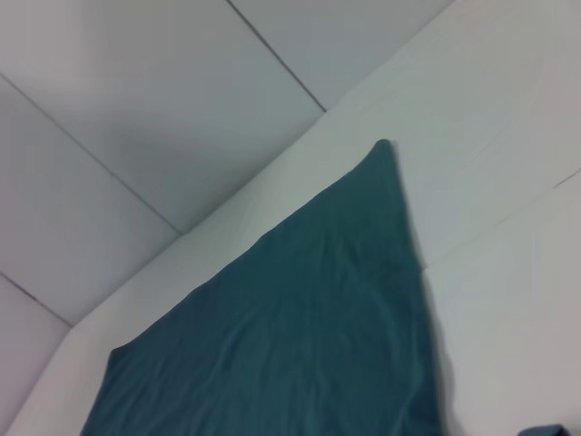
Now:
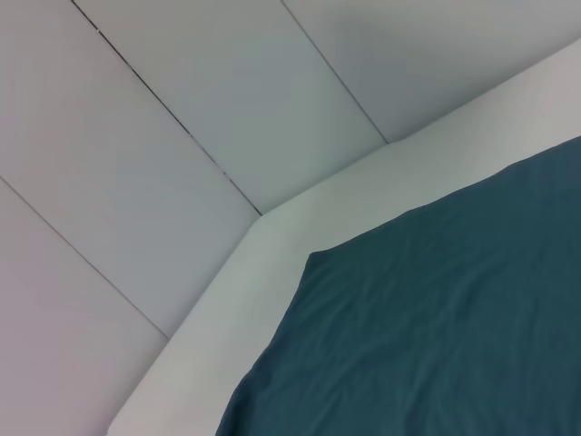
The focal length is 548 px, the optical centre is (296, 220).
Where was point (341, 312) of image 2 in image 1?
[137, 397]
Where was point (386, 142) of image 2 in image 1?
[179, 233]
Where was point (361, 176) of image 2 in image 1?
[160, 268]
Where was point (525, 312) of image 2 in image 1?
[265, 351]
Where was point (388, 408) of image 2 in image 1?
out of view
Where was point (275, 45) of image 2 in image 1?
[54, 161]
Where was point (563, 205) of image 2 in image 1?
[293, 260]
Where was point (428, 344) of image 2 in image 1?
[200, 402]
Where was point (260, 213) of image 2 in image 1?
[71, 325]
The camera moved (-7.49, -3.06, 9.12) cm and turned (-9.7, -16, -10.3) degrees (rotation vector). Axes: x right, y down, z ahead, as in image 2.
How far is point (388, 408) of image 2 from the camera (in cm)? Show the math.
Same point in image 1: out of view, so can't triangulate
Depth ≈ 45.6 cm
